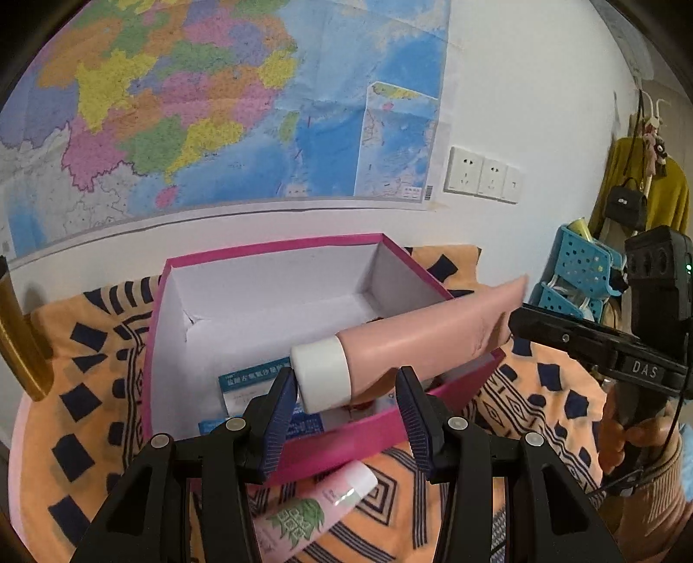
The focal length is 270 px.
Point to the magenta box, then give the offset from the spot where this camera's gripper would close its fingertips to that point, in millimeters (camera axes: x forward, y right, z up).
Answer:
(277, 303), offset (239, -99, 37)

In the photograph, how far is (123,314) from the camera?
0.287 meters

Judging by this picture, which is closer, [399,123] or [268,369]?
[268,369]

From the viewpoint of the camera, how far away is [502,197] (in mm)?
485

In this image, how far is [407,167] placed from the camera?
38.5cm

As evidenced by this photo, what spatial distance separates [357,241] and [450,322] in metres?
0.250

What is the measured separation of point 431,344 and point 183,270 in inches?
11.39

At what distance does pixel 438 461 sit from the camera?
65 mm

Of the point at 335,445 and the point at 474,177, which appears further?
the point at 474,177

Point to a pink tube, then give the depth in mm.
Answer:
(416, 336), 125 mm

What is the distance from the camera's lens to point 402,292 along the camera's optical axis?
349mm

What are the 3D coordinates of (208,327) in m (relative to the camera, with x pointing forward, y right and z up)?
(0.325, -0.187, -0.030)

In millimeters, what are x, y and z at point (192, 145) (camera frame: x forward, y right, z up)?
(253, -198, 204)

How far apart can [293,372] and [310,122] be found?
32.9 centimetres

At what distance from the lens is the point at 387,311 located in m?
0.392

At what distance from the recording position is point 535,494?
0.136ft

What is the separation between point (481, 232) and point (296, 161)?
42.5 centimetres

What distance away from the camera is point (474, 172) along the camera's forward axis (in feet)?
1.390

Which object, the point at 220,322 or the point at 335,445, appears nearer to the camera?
the point at 335,445
